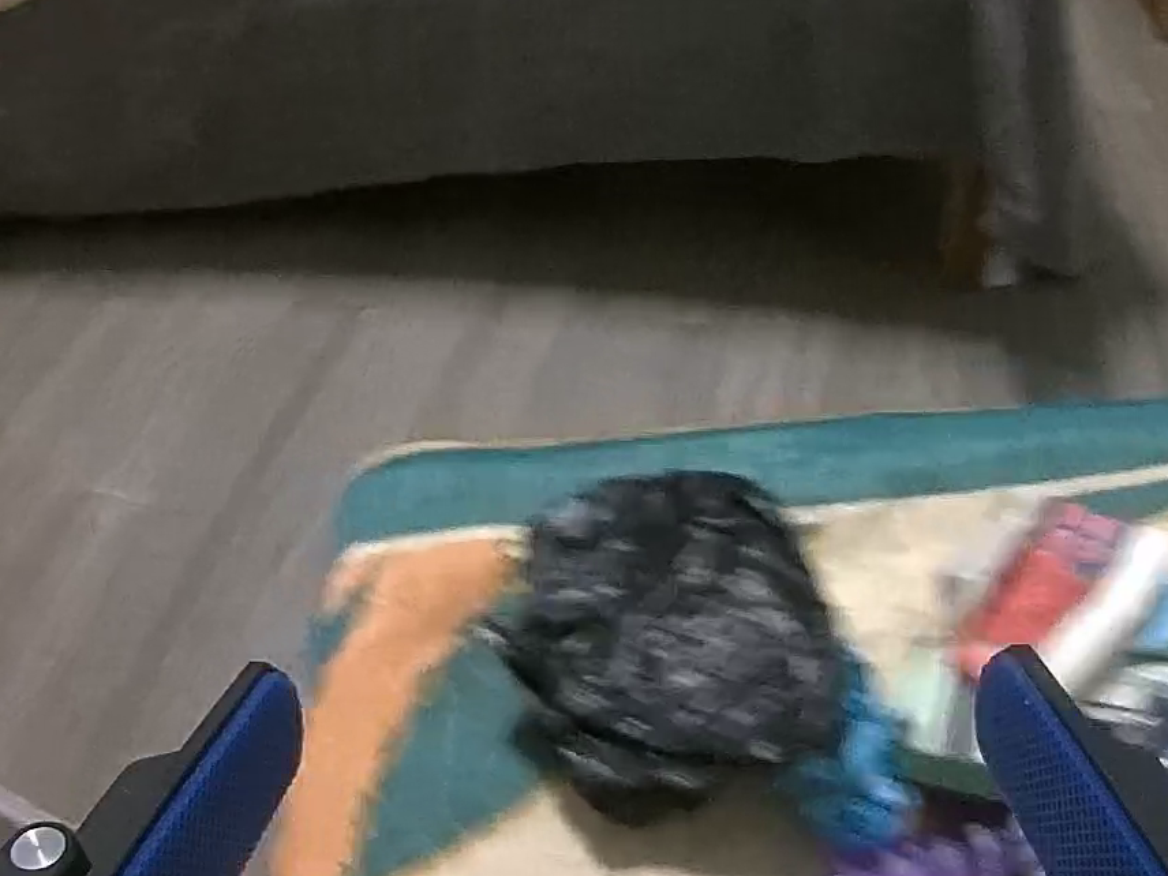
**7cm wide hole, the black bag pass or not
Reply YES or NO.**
NO.

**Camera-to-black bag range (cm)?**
Looks like 28.6cm.

